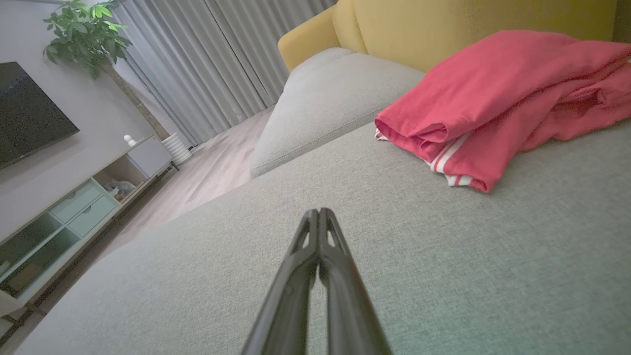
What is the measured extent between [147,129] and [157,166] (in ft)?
2.601

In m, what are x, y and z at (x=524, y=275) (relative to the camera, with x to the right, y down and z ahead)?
(0.121, 0.046, 0.137)

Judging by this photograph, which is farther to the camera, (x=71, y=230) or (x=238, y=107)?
(x=238, y=107)

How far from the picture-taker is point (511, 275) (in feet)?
0.460

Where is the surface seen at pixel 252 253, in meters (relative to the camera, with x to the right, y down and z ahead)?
(-0.067, 0.060, 0.257)

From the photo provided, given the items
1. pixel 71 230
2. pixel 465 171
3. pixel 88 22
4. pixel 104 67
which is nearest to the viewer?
pixel 465 171

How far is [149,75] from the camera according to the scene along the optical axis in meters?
3.299

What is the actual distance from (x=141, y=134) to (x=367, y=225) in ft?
12.046

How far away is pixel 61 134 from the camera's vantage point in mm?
2038

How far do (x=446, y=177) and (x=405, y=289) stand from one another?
0.112 metres

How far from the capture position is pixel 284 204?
12.03 inches

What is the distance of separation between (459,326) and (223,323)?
0.180m

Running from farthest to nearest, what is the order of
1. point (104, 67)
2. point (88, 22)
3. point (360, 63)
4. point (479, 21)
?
1. point (104, 67)
2. point (88, 22)
3. point (360, 63)
4. point (479, 21)

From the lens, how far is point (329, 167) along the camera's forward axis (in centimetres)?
33.1

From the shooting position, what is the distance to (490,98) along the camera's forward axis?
190mm

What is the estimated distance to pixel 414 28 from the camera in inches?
25.08

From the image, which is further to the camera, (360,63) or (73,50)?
(73,50)

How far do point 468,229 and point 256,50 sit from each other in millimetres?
3668

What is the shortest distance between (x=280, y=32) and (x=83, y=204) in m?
2.810

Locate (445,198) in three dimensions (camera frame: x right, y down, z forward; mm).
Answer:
(108, 1, 201)

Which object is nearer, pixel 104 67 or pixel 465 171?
pixel 465 171

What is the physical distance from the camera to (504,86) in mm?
192

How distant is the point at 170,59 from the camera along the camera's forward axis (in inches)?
125.98
